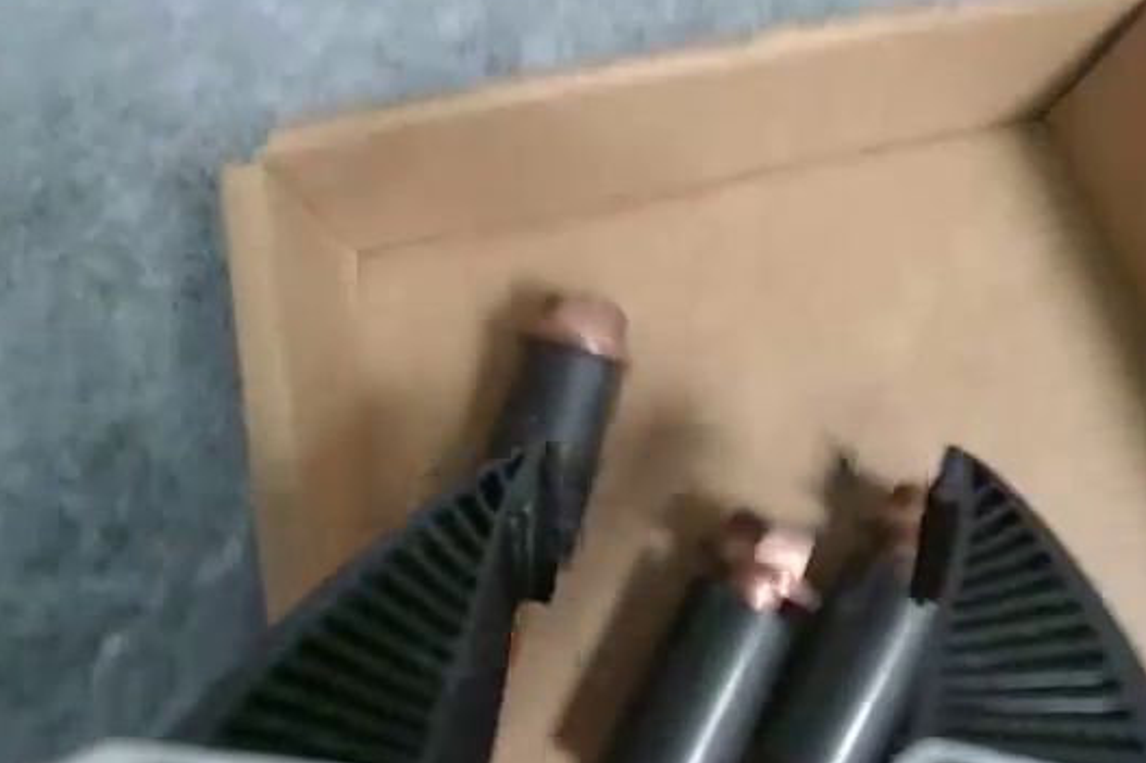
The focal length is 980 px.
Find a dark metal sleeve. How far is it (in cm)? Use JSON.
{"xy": [686, 731], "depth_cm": 13.9}
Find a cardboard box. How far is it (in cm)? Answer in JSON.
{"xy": [1003, 229], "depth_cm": 18.6}
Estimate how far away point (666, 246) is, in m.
0.182
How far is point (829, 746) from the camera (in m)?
0.137
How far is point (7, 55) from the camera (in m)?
0.196
